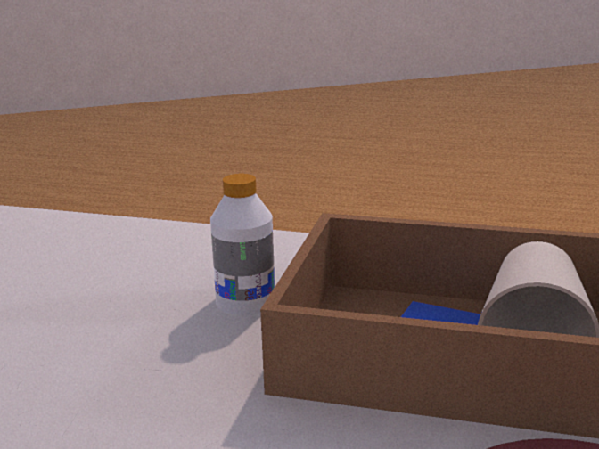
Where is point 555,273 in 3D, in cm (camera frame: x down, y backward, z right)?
(3.7, -63.6, 19.6)

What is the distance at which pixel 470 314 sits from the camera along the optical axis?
0.75 metres

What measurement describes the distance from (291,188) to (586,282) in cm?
217.8

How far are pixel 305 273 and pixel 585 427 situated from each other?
0.25m

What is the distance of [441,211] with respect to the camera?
266.0cm

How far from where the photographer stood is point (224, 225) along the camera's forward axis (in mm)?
740

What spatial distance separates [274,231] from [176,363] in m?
0.29

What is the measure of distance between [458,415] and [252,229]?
0.804 ft

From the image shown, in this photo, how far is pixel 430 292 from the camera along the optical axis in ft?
2.59

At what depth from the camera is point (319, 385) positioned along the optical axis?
631 mm

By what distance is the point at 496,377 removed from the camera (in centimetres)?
59.0

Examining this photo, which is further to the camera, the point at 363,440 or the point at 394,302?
the point at 394,302

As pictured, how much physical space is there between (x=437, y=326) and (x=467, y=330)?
2.1 centimetres

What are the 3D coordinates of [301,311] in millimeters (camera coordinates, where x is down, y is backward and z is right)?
(64, -615, 2)

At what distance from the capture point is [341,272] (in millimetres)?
805

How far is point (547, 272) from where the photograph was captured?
63.5 centimetres

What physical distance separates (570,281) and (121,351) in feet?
1.23

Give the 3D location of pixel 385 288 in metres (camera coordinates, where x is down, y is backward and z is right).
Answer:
(0.061, -0.799, 0.083)

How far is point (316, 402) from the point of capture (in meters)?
0.64
